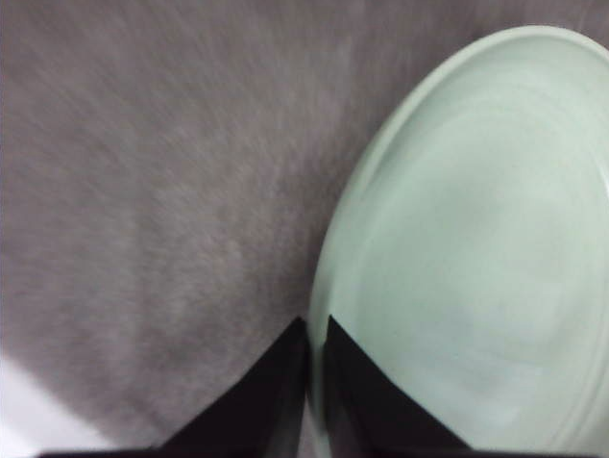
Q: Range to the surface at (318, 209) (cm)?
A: Around 19.6 cm.
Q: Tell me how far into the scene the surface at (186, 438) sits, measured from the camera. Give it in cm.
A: That's 7.0 cm.
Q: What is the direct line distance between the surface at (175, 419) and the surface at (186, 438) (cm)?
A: Close to 12.9 cm.
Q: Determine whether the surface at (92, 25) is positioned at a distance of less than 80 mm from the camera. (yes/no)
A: no
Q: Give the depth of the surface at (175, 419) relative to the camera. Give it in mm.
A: Looks like 185 mm.
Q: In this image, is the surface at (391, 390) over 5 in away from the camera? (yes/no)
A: no
